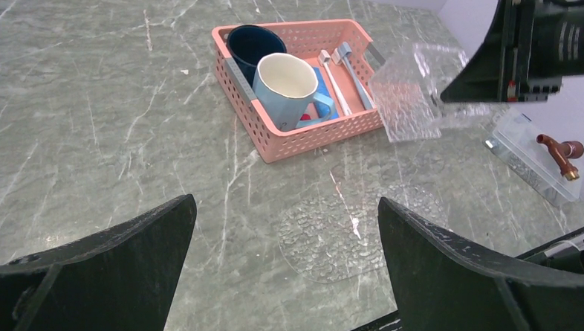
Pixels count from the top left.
3D distance between the surface at (568, 190) and the surface at (571, 141)	11.2 centimeters
camera depth of the surface at (452, 1)	93.8 centimeters
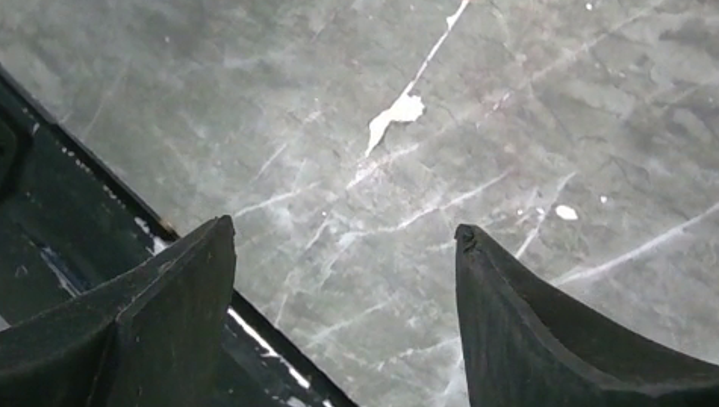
3D distance between the surface at (17, 71) and the surface at (630, 194)	34.2 centimeters
camera depth of the surface at (532, 109)	26.4 centimeters
